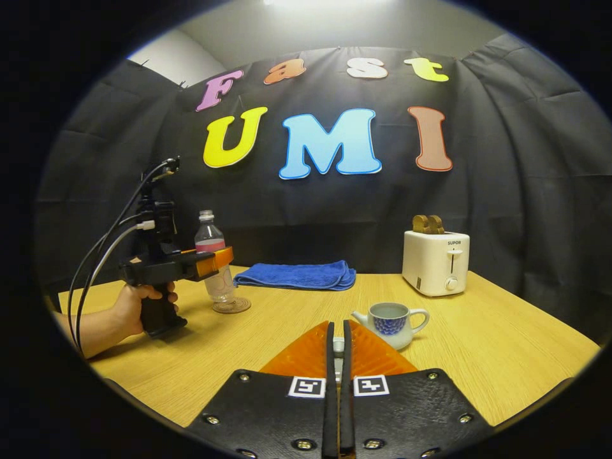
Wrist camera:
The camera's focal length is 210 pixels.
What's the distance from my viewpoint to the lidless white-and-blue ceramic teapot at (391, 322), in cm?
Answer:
I'd estimate 21.3 centimeters.
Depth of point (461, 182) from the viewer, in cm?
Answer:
Around 49.8 centimeters.
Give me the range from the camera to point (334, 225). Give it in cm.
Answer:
Close to 63.1 centimeters.
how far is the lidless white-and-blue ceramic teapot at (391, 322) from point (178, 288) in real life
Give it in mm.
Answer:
Just about 562 millimeters.
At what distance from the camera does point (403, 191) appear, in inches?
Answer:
Around 22.1 inches.
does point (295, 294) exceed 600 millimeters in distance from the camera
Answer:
No
